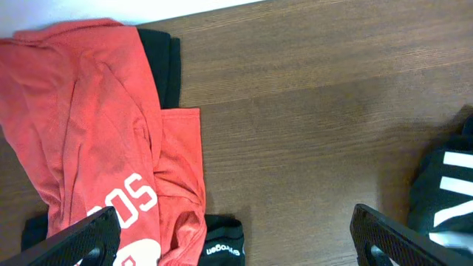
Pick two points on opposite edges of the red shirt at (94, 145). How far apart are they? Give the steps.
Actual size ≈ 29.0 cm
Opposite edges: (14, 151), (201, 139)
Size in pixels = √((201 - 14)² + (151 - 139)²) = 187 px
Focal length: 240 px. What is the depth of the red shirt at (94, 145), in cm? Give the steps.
Distance = focal length × actual size / size in pixels = 240 × 29.0 / 187 = 37.2 cm
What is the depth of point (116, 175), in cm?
32.7
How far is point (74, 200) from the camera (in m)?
0.325
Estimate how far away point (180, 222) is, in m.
0.330
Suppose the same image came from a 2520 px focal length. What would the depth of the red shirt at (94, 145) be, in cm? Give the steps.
Distance = focal length × actual size / size in pixels = 2520 × 29.0 / 187 = 390.8 cm
